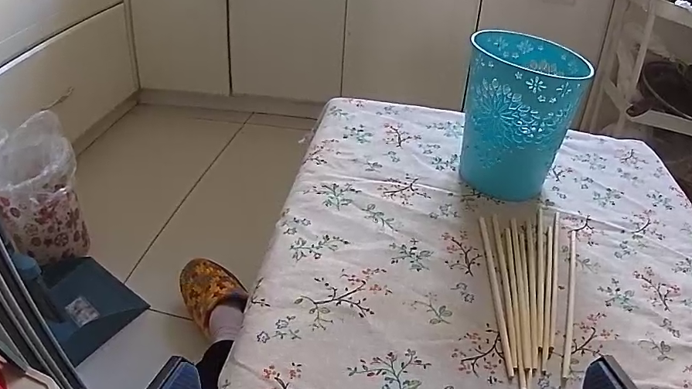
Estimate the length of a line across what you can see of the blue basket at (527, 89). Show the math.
Real span ~ 11.0 cm
Opposite edges: (465, 97), (565, 135)
Apparent span = sqrt((565 - 465)**2 + (135 - 97)**2) = 107 px
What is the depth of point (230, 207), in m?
1.127
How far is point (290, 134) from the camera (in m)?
1.405
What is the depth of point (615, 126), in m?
1.111
